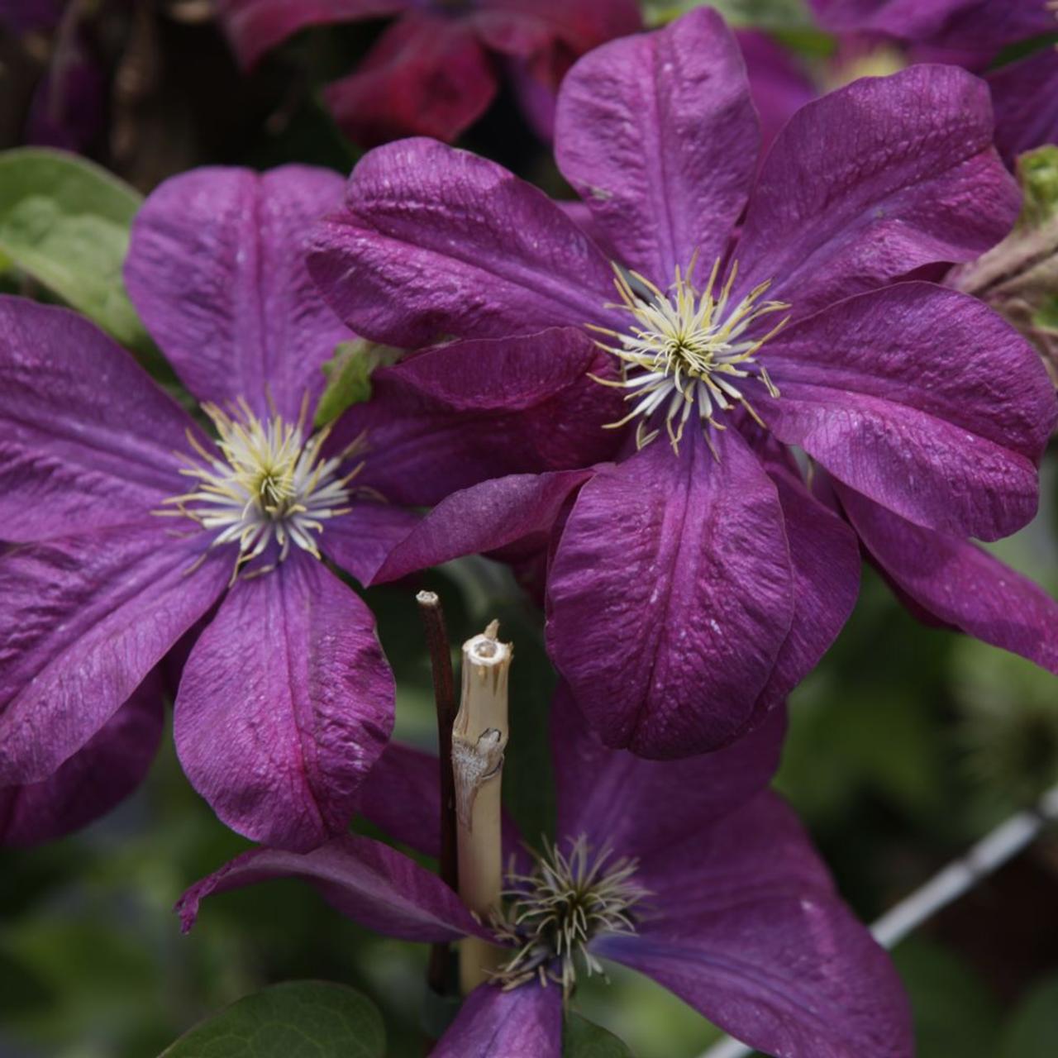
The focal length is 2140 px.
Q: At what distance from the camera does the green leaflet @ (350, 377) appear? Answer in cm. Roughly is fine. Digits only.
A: 38
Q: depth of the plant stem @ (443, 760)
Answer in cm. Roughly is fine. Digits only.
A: 36
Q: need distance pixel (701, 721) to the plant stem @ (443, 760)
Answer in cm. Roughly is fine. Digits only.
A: 5
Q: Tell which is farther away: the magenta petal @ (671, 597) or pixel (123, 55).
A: pixel (123, 55)
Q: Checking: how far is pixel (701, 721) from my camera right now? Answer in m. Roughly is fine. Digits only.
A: 0.33
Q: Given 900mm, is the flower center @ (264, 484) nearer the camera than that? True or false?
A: True.
